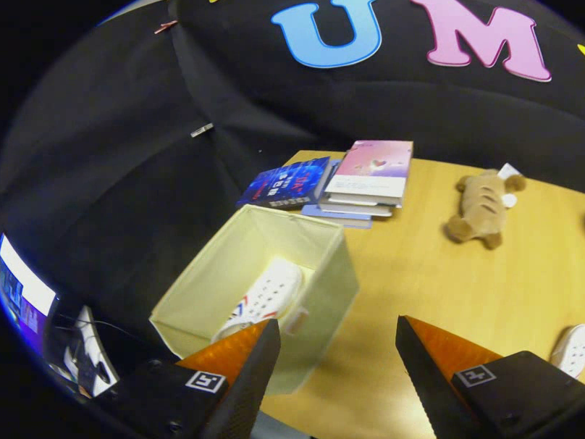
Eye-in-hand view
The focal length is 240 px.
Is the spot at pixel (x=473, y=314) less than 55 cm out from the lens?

yep

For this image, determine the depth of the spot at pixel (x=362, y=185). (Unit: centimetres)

44.7 cm

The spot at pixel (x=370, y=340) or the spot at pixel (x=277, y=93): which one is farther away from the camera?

the spot at pixel (x=277, y=93)

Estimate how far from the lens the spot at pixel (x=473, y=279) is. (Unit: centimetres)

30.2 cm

